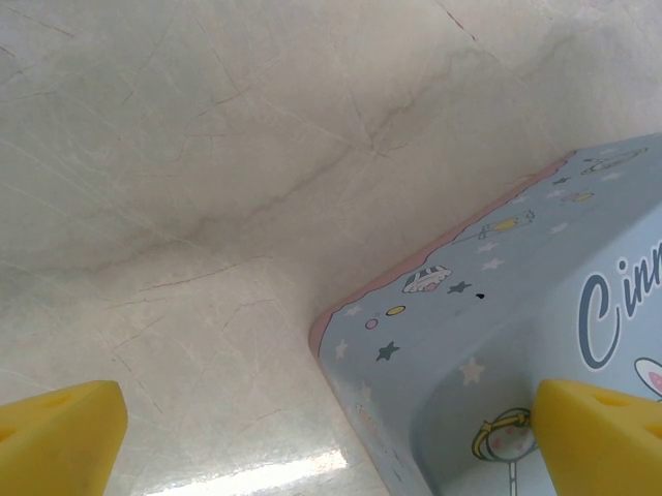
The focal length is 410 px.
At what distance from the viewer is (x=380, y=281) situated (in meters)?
0.155

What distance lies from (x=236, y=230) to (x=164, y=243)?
0.024m

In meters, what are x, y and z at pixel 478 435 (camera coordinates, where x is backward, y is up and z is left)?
(-0.089, -0.041, -0.034)

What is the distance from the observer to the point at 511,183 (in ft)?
0.606

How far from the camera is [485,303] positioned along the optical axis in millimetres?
103

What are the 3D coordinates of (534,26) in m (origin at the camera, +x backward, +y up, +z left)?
(-0.186, 0.103, -0.097)

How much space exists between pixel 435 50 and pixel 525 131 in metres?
0.058

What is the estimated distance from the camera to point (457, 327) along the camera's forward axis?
0.099m

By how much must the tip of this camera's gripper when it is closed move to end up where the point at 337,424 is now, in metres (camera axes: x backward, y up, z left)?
(-0.065, -0.033, -0.004)

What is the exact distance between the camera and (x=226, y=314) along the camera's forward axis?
5.58 inches

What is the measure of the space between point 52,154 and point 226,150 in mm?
52

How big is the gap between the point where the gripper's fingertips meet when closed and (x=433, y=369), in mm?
25

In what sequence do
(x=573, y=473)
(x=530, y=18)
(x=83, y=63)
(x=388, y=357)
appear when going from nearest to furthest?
(x=573, y=473)
(x=388, y=357)
(x=83, y=63)
(x=530, y=18)

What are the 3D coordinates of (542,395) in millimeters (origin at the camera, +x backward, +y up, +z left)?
(-90, -33, -49)

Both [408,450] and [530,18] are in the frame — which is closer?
[408,450]

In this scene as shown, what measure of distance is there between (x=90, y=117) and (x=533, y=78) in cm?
18.4

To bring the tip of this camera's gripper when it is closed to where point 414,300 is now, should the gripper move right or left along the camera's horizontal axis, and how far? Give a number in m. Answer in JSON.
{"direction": "right", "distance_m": 0.027}

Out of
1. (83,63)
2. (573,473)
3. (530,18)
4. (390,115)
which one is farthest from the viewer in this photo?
(530,18)

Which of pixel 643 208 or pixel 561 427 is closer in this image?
pixel 561 427

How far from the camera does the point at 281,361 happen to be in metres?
0.149

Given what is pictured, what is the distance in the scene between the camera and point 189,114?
0.443ft

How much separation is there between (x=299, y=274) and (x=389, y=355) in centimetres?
5.7

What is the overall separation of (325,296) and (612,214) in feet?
0.312

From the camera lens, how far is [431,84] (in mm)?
168

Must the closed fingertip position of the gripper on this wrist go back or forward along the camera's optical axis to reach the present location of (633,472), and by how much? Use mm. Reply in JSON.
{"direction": "back", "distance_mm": 27}

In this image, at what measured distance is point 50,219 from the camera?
12.2 cm

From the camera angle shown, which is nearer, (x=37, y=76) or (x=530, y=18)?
(x=37, y=76)
